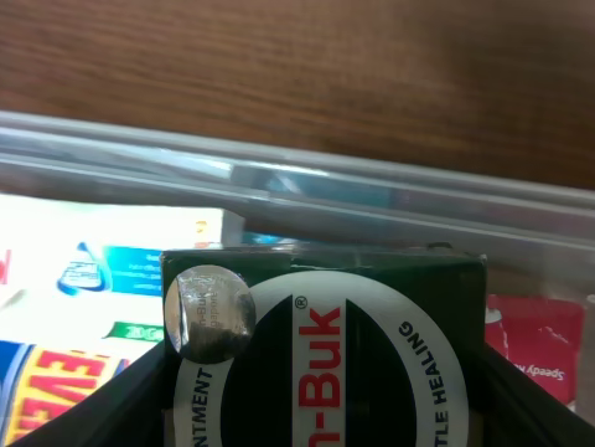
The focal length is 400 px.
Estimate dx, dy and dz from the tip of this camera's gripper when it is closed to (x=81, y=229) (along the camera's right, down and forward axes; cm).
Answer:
(-8.0, -3.3, 4.7)

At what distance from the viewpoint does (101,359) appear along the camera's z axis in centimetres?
13.5

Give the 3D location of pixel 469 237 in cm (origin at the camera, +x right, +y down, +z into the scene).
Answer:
(7.8, 0.6, 17.8)

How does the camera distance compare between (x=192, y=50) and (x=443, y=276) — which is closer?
(x=443, y=276)

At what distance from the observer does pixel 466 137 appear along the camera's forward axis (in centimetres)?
18.5

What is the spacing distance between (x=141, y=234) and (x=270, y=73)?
10.9 centimetres

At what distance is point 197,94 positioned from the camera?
0.208 m

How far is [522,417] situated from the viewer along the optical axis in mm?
64

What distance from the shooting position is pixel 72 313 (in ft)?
0.454

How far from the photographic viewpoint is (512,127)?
18.3 cm

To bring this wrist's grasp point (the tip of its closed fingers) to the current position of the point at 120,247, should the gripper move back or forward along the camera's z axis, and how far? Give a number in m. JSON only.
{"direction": "forward", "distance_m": 0.044}

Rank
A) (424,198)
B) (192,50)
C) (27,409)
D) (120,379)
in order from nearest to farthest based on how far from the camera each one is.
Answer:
(120,379) < (27,409) < (424,198) < (192,50)

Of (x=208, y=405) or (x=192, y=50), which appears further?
(x=192, y=50)

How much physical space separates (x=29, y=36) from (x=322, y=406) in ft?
0.834

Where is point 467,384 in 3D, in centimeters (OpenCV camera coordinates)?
(3.2, 3.0, 7.3)

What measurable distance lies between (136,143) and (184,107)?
0.030 meters

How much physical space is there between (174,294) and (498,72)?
18.5cm

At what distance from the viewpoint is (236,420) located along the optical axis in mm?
75

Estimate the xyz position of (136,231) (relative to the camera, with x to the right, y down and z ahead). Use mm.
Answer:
(-54, 3, 139)

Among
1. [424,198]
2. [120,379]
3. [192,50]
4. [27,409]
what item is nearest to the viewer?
[120,379]

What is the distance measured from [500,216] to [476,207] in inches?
0.44

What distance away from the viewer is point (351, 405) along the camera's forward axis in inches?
2.89

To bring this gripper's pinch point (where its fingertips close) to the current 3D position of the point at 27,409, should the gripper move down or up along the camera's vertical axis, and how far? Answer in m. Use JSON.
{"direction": "down", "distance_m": 0.027}

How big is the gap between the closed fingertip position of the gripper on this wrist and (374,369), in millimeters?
24

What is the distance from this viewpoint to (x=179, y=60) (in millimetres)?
212

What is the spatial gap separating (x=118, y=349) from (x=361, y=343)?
9.4cm

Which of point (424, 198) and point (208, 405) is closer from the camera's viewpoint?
point (208, 405)
